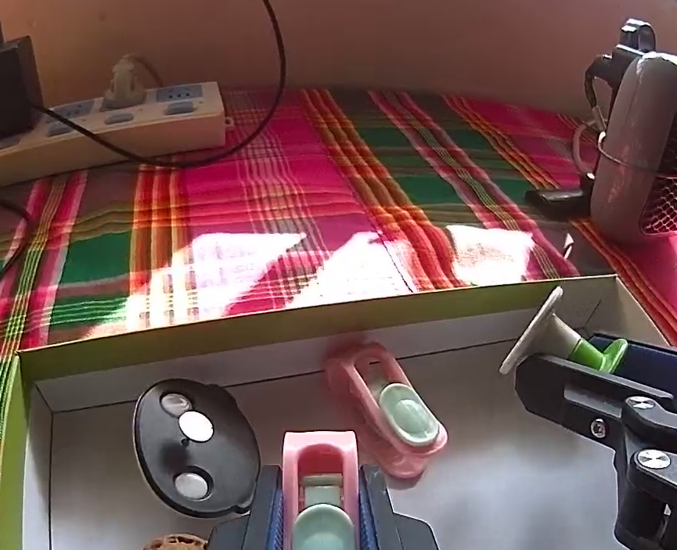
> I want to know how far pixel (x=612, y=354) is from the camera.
13.0 cm
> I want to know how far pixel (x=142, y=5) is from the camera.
34.0 cm
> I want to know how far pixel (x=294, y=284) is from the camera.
21.7 cm
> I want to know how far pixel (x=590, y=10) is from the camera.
41.5 cm
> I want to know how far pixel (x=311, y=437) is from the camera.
11.2 cm
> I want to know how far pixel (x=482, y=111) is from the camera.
44.3 cm
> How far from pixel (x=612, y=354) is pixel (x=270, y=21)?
38.0 cm
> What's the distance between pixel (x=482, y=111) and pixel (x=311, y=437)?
41.6 cm
